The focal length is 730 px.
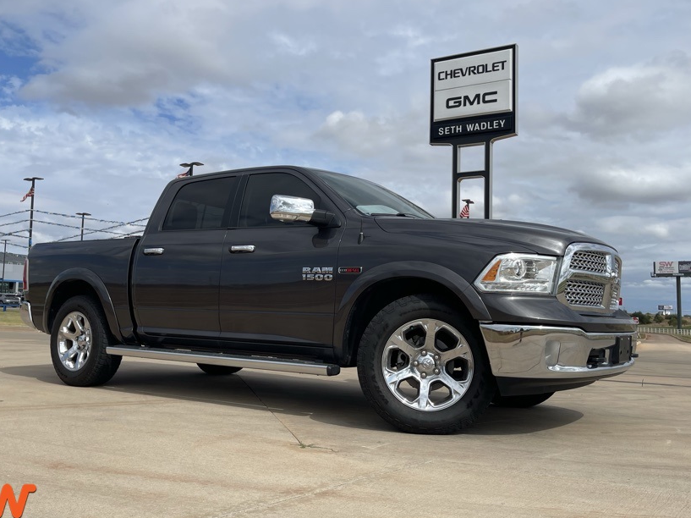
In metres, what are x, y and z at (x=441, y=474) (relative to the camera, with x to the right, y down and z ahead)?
(0.49, 1.09, 3.72)

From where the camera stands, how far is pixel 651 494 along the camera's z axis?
3.42 metres

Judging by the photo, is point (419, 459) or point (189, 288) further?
point (189, 288)

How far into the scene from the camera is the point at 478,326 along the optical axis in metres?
4.74

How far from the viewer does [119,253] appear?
6.85m

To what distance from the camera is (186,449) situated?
13.6ft

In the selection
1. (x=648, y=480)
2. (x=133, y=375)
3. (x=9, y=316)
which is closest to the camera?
(x=648, y=480)

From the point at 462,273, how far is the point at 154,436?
2.20 metres

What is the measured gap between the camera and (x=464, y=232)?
4981 mm

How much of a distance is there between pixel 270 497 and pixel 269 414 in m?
2.38

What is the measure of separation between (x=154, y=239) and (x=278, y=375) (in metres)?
2.85

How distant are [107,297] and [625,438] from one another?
4583mm

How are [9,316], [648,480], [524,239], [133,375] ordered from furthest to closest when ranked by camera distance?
[9,316]
[133,375]
[524,239]
[648,480]

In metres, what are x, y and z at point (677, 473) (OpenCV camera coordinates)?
(1.75, 1.13, 3.88)

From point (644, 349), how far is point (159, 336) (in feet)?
80.4

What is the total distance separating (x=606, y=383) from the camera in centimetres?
909

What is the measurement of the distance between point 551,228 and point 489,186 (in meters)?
15.8

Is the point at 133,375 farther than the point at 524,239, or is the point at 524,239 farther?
the point at 133,375

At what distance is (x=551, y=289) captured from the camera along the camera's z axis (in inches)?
187

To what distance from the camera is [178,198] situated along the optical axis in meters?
6.86

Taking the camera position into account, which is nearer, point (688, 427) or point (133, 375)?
point (688, 427)

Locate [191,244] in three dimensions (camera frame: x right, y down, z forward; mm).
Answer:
(-1337, -129, 6347)

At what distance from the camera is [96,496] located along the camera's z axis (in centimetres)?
315
